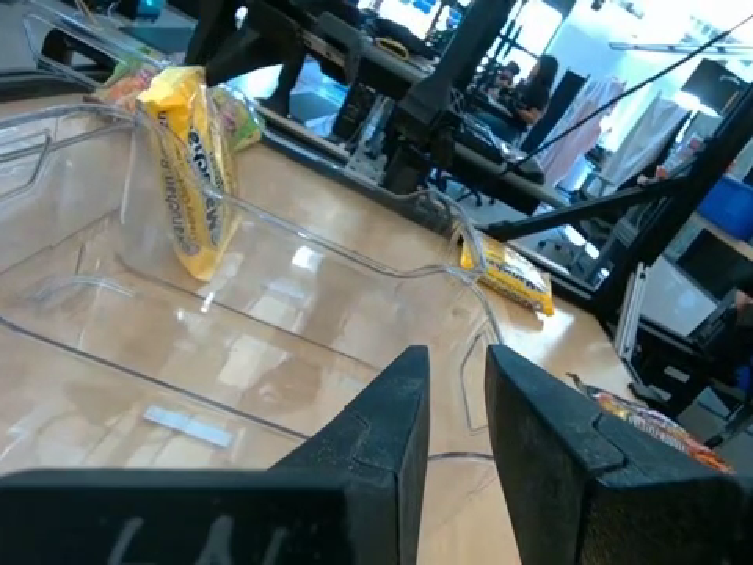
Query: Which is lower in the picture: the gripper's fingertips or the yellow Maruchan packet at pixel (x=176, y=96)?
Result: The gripper's fingertips.
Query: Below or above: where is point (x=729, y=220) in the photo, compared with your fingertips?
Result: Above.
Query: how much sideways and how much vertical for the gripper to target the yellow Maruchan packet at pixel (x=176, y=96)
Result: 6.3 inches left; 2.4 inches up.
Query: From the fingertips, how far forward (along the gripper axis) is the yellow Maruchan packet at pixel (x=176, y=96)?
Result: 9.3 inches.
